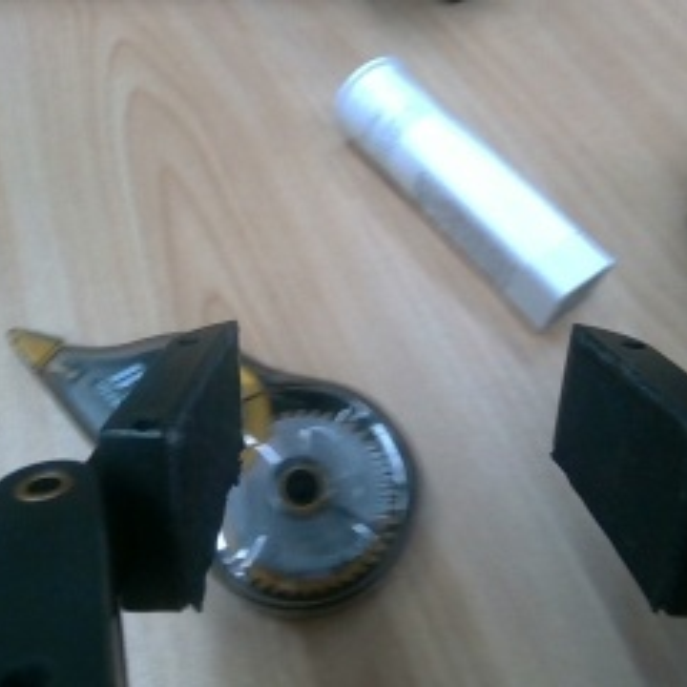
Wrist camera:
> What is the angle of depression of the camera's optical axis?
Roughly 60 deg
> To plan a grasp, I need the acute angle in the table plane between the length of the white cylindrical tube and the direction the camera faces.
Roughly 42 deg
